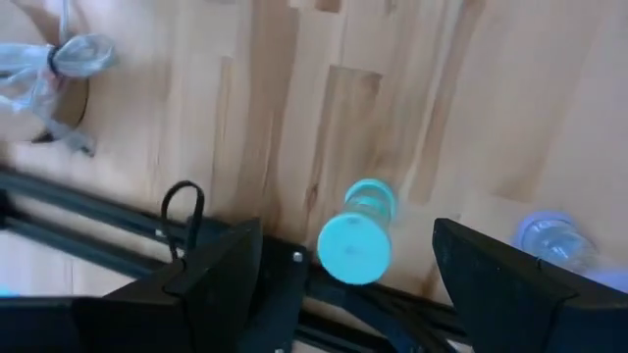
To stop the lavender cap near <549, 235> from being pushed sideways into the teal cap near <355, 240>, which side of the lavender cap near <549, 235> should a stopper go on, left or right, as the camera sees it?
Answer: left
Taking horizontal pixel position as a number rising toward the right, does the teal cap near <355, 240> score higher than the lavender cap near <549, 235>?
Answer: no
